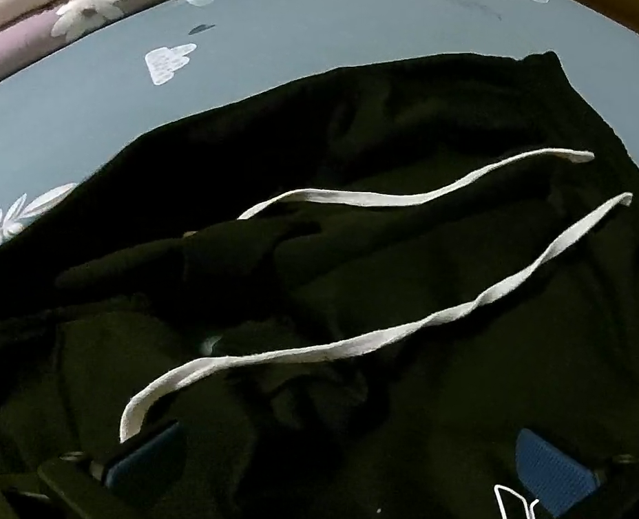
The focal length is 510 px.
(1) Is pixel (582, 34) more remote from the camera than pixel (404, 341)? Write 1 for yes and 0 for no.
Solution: 1
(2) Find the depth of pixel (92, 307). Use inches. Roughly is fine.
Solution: 10 inches
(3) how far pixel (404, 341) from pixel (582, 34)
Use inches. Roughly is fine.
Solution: 19 inches
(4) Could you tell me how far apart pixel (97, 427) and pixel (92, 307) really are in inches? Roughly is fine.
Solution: 3 inches
